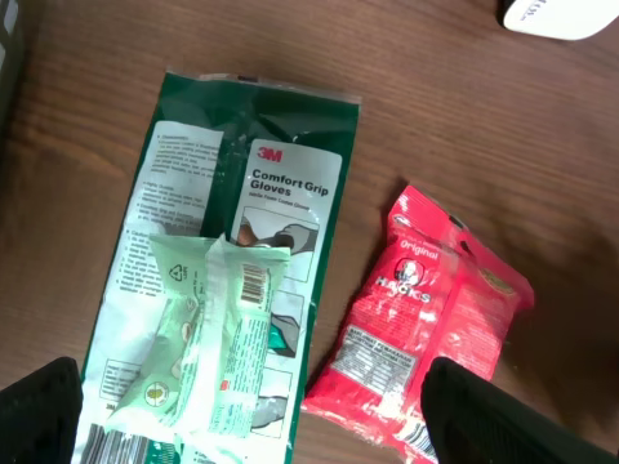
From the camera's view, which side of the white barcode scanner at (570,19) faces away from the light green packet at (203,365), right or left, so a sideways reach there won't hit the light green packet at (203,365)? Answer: right
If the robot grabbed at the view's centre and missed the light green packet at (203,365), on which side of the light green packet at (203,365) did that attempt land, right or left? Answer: right
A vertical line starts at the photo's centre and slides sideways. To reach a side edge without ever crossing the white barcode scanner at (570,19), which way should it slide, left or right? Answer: left
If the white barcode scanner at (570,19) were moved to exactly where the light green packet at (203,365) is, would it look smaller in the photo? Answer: no
